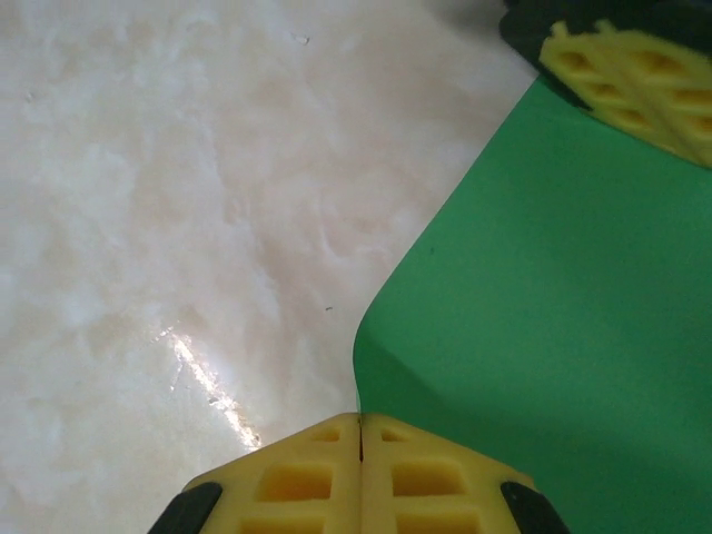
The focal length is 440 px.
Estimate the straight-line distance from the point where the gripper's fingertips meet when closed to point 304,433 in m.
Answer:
0.017

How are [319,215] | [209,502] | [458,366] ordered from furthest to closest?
[319,215], [458,366], [209,502]

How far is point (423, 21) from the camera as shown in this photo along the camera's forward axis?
0.469 ft

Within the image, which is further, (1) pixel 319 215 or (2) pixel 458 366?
(1) pixel 319 215

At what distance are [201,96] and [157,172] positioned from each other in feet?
0.102

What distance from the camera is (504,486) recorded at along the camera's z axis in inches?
2.48

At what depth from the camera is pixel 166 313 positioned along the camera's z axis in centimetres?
13.4

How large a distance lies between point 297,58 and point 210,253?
0.072 m

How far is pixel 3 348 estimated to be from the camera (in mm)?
141

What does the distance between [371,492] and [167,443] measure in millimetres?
86

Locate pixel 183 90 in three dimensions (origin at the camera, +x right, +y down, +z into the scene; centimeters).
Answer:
(-6.1, -6.4, 15.3)

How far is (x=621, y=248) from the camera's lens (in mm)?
110

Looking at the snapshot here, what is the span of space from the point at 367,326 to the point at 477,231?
4.0 centimetres

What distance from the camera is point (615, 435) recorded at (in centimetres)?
10.1

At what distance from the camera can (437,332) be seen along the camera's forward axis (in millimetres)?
115

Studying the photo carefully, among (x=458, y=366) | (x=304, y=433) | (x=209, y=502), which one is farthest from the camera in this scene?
(x=458, y=366)

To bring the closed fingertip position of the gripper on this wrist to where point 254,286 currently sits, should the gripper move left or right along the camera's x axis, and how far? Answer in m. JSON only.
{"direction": "left", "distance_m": 0.031}

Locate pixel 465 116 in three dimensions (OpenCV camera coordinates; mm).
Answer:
(33, -47, 132)

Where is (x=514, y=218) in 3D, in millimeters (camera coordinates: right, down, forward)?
(43, -14, 119)

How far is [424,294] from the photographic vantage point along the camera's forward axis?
0.119m

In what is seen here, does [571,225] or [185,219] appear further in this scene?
[185,219]

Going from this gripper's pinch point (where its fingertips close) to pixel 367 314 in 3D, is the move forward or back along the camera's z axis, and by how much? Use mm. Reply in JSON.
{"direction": "forward", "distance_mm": 29}

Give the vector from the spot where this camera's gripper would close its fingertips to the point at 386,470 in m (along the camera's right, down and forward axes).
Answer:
(0.004, -0.004, -0.025)

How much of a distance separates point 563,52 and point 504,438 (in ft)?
0.291

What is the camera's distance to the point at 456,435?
107 millimetres

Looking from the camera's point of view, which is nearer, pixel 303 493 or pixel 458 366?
pixel 303 493

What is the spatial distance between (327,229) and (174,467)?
81mm
